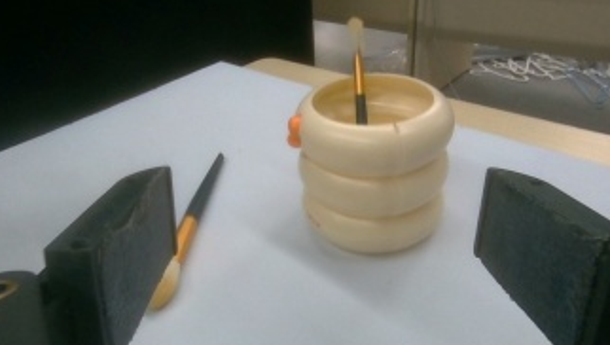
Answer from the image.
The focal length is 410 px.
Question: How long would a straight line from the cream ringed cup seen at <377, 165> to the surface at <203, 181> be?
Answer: About 181 mm

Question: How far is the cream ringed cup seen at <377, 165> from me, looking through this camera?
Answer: About 240 mm

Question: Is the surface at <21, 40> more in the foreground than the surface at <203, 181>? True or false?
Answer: False

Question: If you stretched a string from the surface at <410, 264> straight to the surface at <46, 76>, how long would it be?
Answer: About 643 mm

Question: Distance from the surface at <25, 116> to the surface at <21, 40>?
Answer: About 115 mm

